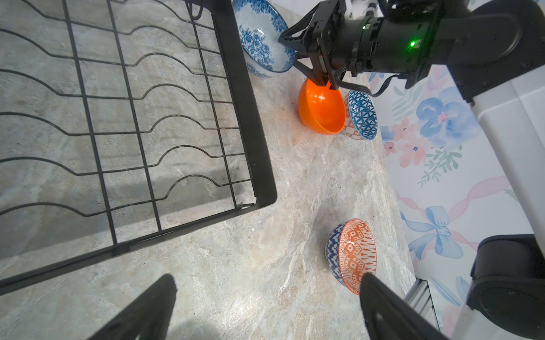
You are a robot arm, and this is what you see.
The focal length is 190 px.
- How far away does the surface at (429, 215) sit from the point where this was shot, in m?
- 0.584 meters
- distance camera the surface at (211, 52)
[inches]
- 11.4 inches
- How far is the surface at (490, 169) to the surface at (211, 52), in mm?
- 689 millimeters
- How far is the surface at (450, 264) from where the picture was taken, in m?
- 0.556 meters
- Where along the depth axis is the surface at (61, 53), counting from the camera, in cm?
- 19.0 centimeters
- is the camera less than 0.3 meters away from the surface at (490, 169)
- no
